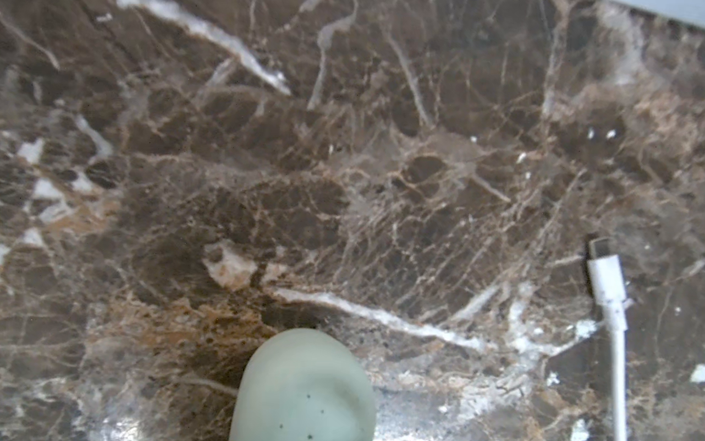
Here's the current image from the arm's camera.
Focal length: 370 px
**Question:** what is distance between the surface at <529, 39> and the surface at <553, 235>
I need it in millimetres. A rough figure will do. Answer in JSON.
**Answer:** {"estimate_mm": 67}

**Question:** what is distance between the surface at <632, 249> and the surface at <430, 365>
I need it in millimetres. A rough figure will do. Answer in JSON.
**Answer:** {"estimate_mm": 95}

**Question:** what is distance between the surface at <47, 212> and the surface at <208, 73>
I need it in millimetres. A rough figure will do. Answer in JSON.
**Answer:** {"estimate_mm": 61}

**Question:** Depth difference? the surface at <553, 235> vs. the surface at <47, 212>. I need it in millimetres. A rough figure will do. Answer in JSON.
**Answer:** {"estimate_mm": 58}

